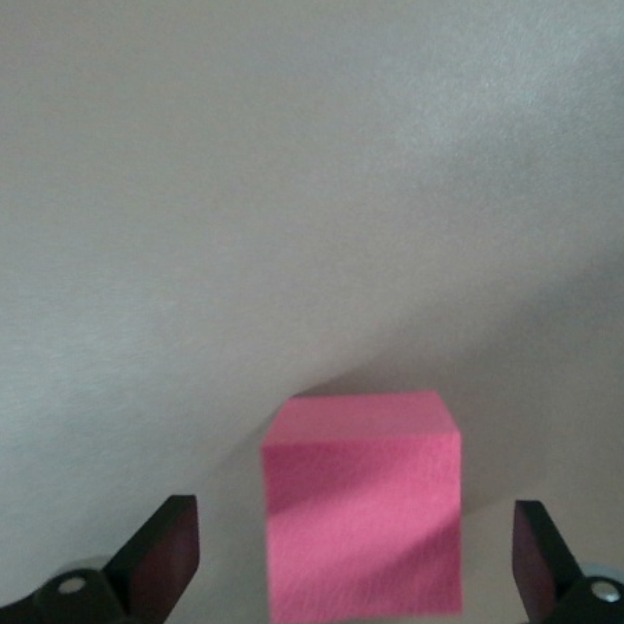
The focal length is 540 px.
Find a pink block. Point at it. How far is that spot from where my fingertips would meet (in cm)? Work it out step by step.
Where the fingertips would meet: at (356, 526), depth ≈ 16.4 cm
Pink block: at (362, 469), depth ≈ 16.1 cm
Forward = object depth - fingertip depth = 16.1 - 16.4 = -0.3 cm
Right of the fingertips ≈ 0.2 cm
Down from the fingertips ≈ -1.8 cm
Straight-line distance = √(forward² + right² + down²) = √((-0.3)² + 0.2² + (-1.8)²) = 1.8 cm
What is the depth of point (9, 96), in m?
0.201
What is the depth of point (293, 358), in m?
0.218
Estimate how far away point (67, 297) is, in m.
0.210
